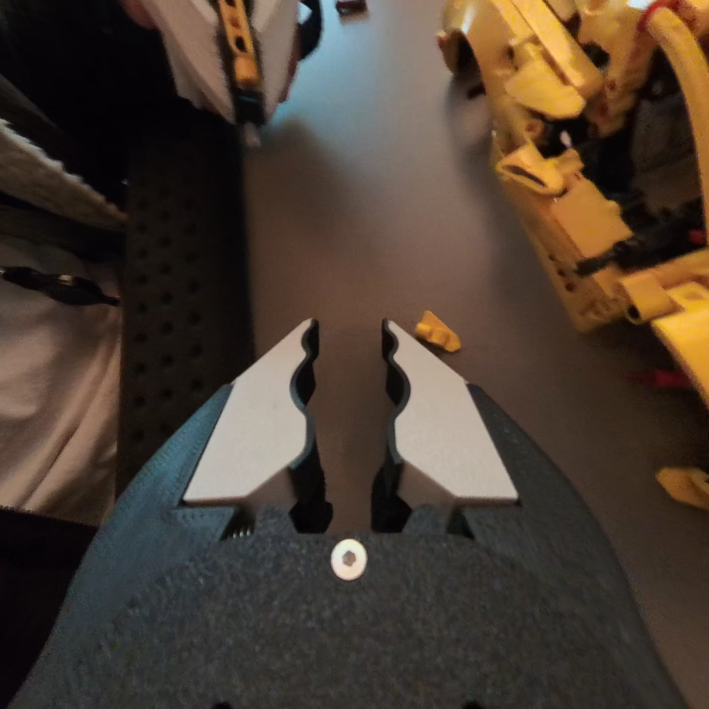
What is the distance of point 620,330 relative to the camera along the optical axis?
0.126 metres

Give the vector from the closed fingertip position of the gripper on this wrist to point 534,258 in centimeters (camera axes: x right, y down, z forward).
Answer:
(8.7, -3.1, -1.0)

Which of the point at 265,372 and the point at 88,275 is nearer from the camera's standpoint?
the point at 265,372

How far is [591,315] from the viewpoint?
0.378 ft

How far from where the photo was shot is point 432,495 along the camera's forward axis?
65mm

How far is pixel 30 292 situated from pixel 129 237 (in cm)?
8.3

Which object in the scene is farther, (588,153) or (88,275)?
(88,275)

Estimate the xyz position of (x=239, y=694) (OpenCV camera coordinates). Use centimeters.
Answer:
(-1.4, 4.3, 3.7)

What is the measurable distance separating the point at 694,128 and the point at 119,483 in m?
0.285

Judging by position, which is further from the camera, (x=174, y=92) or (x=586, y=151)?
(x=174, y=92)

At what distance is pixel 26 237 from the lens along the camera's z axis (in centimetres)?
24.0

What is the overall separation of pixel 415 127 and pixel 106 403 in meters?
0.290

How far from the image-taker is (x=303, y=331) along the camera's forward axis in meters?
0.120

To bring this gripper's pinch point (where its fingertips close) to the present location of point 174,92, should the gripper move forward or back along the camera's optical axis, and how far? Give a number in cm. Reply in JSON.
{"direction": "forward", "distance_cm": 8.9}

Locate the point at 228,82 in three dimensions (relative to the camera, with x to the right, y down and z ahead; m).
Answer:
(-0.044, -0.095, 0.104)

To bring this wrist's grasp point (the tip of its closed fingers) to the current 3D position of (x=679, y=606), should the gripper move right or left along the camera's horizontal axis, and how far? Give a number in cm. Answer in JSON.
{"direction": "right", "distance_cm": 11.5}

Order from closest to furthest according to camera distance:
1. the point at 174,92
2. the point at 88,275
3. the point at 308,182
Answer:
the point at 308,182
the point at 174,92
the point at 88,275

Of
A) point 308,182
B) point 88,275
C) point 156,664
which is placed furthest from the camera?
point 88,275

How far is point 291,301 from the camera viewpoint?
18.6 cm

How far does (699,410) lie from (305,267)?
19.3cm

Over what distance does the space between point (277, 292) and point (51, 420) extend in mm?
180

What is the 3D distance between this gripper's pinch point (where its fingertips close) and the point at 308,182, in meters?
0.115

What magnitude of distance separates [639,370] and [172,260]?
10.26 inches

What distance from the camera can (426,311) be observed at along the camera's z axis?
0.156 m

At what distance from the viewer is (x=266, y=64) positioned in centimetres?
11.0

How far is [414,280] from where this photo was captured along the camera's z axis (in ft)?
0.531

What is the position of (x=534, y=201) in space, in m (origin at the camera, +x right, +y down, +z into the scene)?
(0.068, -0.058, 0.112)
